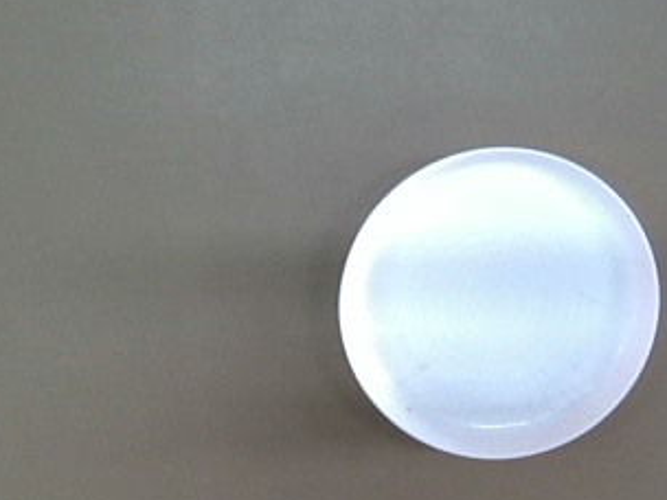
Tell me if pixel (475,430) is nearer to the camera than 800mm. Yes
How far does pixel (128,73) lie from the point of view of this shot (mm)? About 503mm
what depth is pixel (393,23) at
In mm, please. About 487mm
